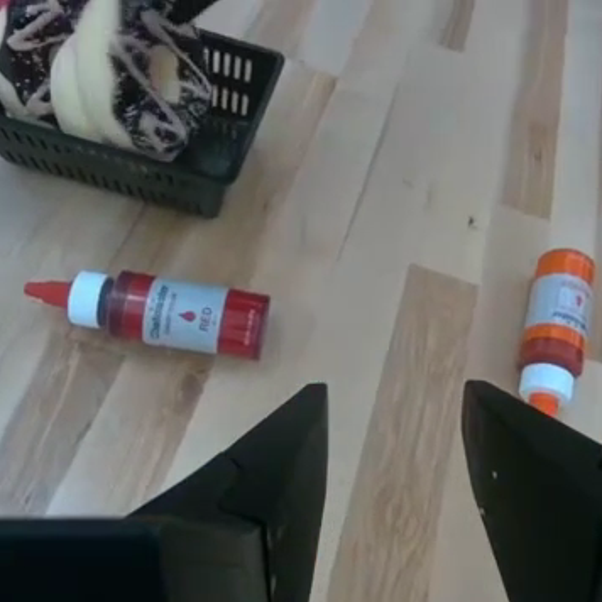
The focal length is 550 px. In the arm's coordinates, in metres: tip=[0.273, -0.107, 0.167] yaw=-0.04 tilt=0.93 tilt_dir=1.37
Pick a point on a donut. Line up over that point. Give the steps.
Donut: pixel (112, 75)
Going straight down, the gripper lands at: (297, 548)
Gap right in the picture ~ -0.118 m
Gap up in the picture ~ 0.212 m
Picture right, in the arm's axes = (cos(yaw), sin(yaw)) = (cos(-0.04), sin(-0.04)) = (0.999, -0.040)
Picture up, in the arm's axes = (-sin(yaw), cos(yaw)) = (0.040, 0.999)
Move = gap right * picture right + gap up * picture up = -0.118 * (0.999, -0.040) + 0.212 * (0.040, 0.999) = (-0.109, 0.217) m
Target = tip + move = (0.273, -0.107) + (-0.109, 0.217) = (0.164, 0.110) m
Length of the move = sqrt((-0.109)**2 + 0.217**2) = 0.243 m
Already lined up (within 0.02 m)? 0.243 >= 0.02, so no
